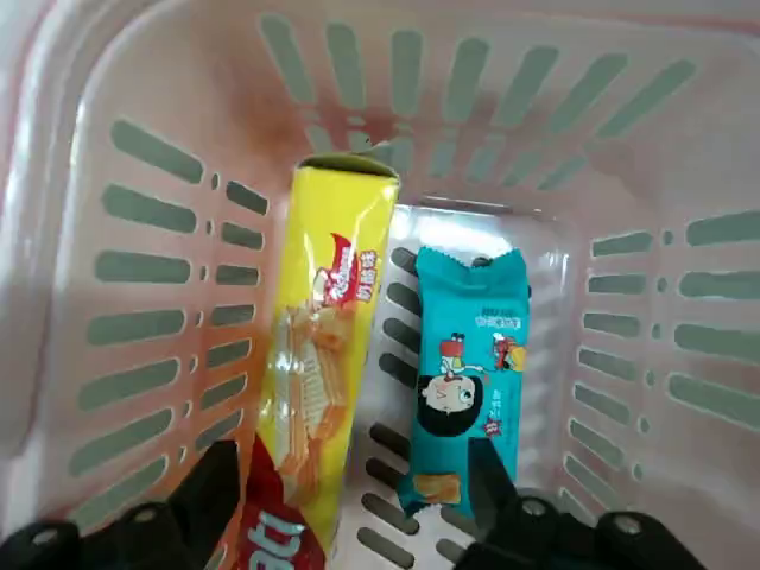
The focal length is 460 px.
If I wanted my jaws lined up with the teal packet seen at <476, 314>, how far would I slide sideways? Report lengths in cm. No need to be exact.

5 centimetres right

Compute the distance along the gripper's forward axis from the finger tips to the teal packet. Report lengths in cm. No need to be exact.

approx. 5 centimetres

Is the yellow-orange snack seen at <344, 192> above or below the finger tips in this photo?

above

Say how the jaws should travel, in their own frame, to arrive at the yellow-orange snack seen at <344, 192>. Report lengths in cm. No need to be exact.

0 centimetres left, 8 centimetres up, 0 centimetres back

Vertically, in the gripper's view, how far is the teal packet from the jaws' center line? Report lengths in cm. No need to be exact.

4 centimetres up

